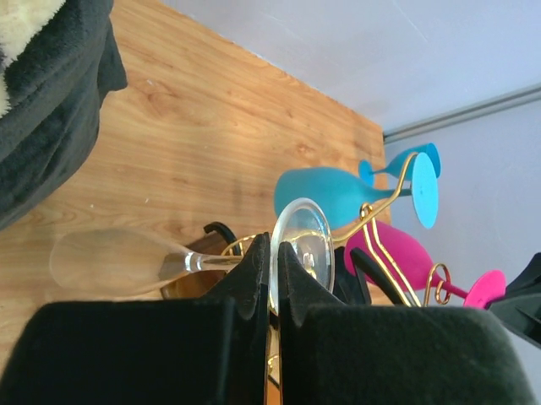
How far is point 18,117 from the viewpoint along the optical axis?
0.128m

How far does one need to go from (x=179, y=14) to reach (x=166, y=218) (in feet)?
1.018

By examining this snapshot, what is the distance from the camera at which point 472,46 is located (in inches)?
23.60

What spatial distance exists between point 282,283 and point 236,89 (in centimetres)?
51.4

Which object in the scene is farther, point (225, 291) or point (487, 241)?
point (487, 241)

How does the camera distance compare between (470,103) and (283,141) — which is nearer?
(283,141)

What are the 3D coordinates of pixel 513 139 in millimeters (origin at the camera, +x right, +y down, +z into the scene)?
(564, -156, 773)

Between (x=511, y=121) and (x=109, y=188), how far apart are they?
872 mm

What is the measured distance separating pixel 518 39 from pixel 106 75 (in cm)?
67.6

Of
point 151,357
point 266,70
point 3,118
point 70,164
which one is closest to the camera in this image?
point 151,357

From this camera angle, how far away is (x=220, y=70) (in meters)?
0.535

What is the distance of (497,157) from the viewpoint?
31.15 inches

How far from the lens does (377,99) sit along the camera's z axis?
783mm

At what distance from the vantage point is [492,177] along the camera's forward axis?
795mm

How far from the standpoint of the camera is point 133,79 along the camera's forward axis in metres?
0.424

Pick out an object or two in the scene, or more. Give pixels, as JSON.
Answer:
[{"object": "bowl", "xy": [111, 264]}]

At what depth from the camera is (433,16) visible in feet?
1.709

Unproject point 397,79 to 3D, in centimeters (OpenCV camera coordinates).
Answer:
(26.1, -26.9, 70.1)
